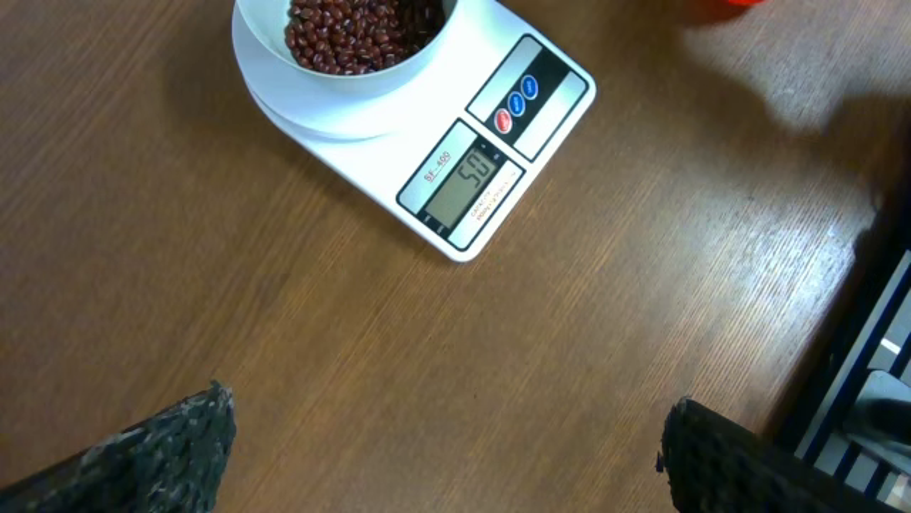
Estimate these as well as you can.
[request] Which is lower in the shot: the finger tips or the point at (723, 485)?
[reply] The point at (723, 485) is lower in the shot.
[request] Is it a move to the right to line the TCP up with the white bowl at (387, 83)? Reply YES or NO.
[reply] NO
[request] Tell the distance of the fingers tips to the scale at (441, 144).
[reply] I estimate 0.224 m.
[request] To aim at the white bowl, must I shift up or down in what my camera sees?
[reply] Up, as the camera sees it.
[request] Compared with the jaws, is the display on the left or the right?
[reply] Confirmed: right.
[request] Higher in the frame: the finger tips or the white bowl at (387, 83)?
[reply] In the frame, the white bowl at (387, 83) appears higher than the finger tips.
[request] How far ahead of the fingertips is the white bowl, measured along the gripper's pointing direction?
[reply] That'd be 0.199 m.
